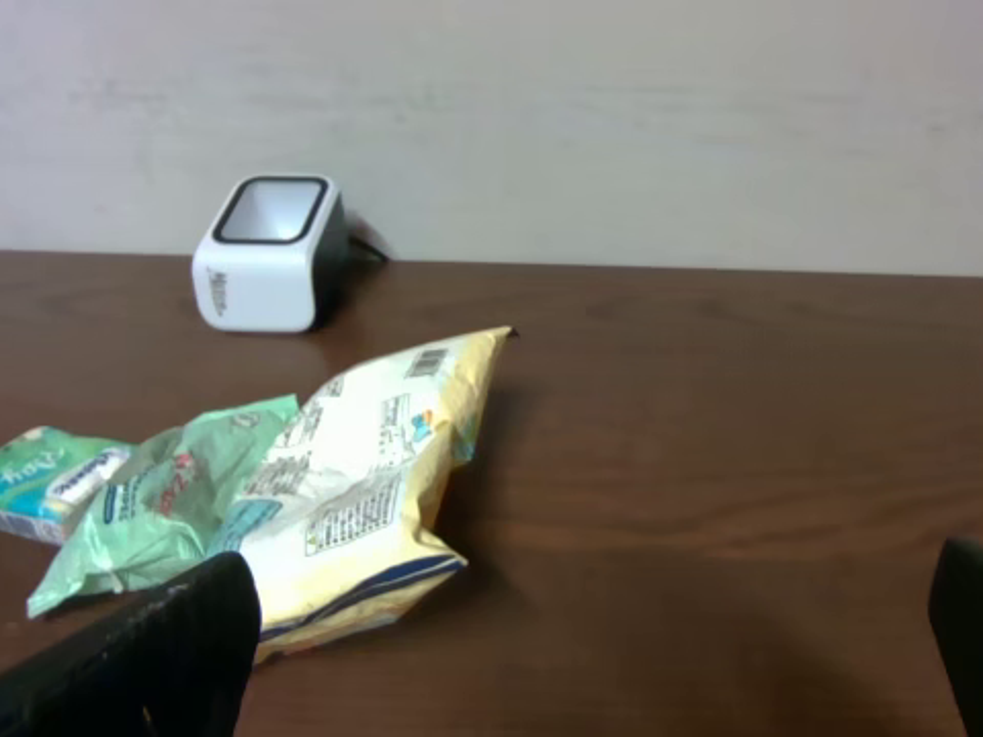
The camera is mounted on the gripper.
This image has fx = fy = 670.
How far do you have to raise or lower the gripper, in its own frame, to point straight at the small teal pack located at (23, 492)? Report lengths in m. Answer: Shift 0.110 m down.
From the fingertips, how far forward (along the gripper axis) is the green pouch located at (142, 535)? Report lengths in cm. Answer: 14.7 cm more.
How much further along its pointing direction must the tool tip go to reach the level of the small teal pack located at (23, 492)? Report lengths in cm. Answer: 18.0 cm ahead.
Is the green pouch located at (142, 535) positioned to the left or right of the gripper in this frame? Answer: My answer: left.
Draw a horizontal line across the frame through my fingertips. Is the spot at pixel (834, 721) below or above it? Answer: The spot at pixel (834, 721) appears below the fingertips in the frame.
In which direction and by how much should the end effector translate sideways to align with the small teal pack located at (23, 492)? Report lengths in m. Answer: Around 0.260 m left.
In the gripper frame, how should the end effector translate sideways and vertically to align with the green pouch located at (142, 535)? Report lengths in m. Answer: Move 0.183 m left and 0.107 m down.
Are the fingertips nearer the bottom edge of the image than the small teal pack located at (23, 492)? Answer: Yes.
